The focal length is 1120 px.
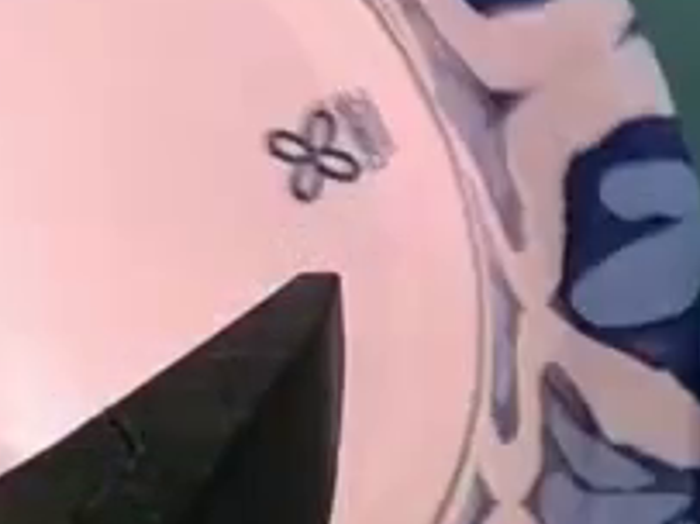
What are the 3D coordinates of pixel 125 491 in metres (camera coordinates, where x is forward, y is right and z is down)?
(0.068, -0.013, 0.013)

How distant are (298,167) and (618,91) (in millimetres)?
58

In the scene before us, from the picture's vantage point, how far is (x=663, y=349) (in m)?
0.10

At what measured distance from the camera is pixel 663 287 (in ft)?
0.31

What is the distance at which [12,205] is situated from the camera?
0.15 meters

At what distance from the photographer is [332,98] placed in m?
0.14

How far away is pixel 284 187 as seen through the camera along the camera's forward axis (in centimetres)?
14.2

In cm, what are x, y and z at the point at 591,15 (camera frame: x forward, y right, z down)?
(8.9, 2.0, -2.0)

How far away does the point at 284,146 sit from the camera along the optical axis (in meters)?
0.14

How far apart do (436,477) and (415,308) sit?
0.02 meters

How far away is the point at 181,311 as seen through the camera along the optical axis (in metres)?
0.15

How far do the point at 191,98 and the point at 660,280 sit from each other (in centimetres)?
7.0

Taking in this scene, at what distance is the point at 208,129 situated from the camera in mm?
142

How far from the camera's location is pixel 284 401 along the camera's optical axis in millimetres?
82

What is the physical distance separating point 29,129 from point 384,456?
0.06 m

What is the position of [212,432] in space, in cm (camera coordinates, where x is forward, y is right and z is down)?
(7.4, -0.9, 1.1)

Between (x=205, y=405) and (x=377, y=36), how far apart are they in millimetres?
63

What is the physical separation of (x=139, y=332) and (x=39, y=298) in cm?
1.5
